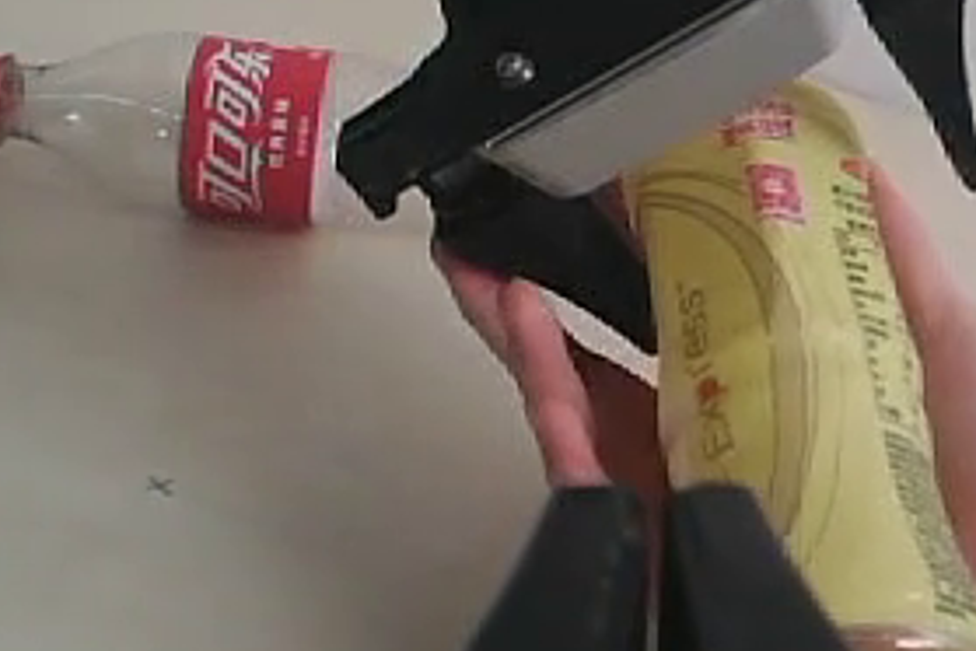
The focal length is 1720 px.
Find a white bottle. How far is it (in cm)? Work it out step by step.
Location: (218, 127)
Endpoints: (151, 205), (174, 35)
Apparent size = sqrt((174 - 151)^2 + (205 - 35)^2) = 172 px
Physical size: about 6.1 cm
Depth = focal length * physical size / apparent size = 1720 * 6.1 / 172 = 61.0 cm
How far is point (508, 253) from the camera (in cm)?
38.8
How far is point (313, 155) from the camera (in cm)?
59.3
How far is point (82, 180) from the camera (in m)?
0.625
